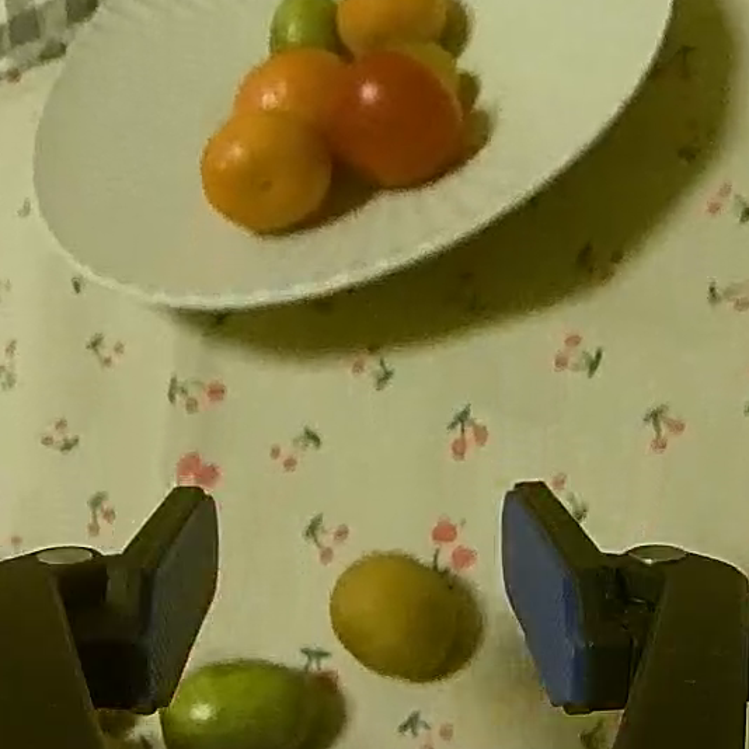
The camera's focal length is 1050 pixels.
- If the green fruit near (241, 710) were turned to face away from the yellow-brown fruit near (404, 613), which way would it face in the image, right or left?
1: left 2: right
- 1
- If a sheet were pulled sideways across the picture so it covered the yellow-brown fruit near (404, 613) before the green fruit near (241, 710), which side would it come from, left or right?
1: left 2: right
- 2
